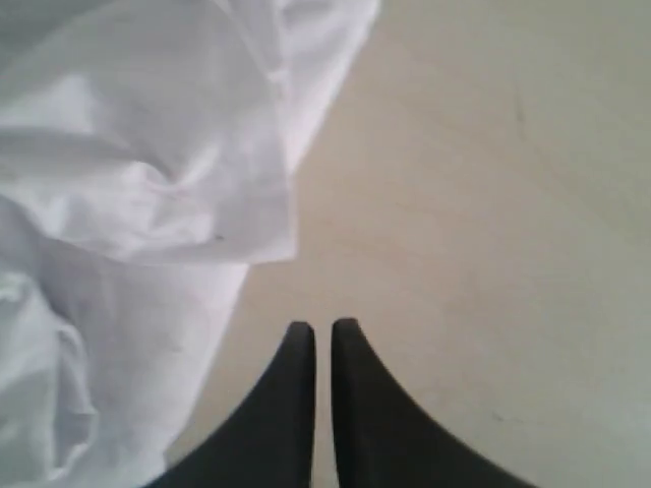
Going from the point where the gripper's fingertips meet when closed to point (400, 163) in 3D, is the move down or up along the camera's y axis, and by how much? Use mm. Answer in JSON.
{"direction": "up", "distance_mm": 68}

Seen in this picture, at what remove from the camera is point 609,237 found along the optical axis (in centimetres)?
32.3

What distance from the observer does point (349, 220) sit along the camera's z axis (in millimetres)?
287

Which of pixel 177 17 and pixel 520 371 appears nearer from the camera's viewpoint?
pixel 177 17

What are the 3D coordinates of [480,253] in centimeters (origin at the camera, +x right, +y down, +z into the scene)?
(9.5, 1.9, 30.6)

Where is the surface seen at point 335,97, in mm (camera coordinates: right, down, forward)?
(6, -70, 278)

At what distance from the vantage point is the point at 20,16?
244 millimetres

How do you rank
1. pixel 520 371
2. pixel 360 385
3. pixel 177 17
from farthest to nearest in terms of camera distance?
pixel 520 371
pixel 177 17
pixel 360 385

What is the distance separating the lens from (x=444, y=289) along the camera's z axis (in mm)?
305

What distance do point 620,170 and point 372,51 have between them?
0.18m

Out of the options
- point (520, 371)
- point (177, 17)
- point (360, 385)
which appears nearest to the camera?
point (360, 385)

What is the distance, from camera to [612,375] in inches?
13.12

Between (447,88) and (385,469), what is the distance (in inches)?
10.27

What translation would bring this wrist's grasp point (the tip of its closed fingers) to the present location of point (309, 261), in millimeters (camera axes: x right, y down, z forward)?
(-10, -11, 167)

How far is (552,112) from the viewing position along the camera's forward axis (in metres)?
0.31

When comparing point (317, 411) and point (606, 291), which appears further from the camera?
point (606, 291)

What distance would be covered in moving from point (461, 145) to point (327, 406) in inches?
8.66

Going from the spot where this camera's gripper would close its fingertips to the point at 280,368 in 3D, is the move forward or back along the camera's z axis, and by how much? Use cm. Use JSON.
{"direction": "back", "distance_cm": 2.8}

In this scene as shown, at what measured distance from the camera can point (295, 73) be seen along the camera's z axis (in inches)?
10.27

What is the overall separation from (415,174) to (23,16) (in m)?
0.22

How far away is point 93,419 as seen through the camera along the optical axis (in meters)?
0.26

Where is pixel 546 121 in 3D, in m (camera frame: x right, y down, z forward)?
(0.135, -0.061, 0.306)

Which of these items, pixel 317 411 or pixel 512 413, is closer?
pixel 317 411

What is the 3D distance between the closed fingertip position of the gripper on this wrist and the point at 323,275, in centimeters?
16.9

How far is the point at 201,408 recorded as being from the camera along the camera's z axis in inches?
11.21

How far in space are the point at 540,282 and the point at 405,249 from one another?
92mm

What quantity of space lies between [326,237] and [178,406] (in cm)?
12.2
